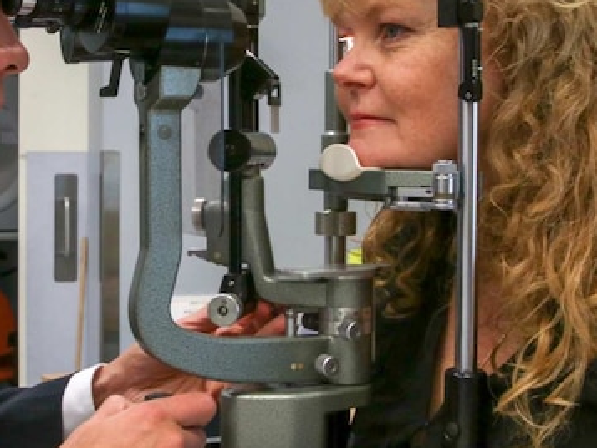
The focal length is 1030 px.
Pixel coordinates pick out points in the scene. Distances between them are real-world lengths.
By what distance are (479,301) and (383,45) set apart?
1.11 ft

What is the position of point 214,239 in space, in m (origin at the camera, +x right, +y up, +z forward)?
(-0.09, -0.02, 1.14)

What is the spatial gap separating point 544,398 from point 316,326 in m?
0.25

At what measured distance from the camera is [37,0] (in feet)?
3.27

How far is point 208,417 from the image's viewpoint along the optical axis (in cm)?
109

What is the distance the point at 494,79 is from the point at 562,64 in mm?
79

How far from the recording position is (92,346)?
3.12m

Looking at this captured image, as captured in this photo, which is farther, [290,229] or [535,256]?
[290,229]

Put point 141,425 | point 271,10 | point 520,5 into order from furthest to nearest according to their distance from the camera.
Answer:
point 271,10, point 520,5, point 141,425

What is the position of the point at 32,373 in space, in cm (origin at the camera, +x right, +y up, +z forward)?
(-81, -46, 311)

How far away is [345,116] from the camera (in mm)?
1275

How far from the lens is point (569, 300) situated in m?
1.08

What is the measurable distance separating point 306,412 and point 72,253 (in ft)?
7.03

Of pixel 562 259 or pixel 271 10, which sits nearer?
pixel 562 259

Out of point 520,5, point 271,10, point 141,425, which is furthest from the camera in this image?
point 271,10

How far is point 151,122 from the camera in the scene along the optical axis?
105cm

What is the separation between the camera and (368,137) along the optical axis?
1.22 m

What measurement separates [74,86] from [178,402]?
2.25 m

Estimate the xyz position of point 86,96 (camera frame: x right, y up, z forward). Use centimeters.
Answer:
(-66, 40, 317)

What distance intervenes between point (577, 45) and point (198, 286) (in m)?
1.69

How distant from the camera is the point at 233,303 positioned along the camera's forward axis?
112 centimetres

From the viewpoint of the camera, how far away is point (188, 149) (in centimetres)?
110
